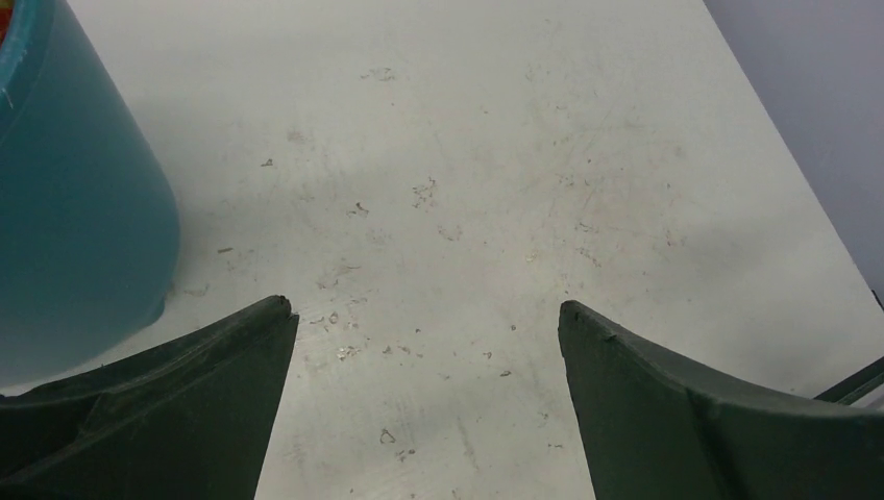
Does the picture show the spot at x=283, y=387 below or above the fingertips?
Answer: Below.
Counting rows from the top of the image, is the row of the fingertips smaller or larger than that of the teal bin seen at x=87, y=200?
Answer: Larger.
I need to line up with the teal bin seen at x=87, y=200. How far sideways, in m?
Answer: 0.157 m left.
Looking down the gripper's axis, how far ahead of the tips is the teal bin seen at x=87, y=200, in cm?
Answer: Approx. 6.5 cm.
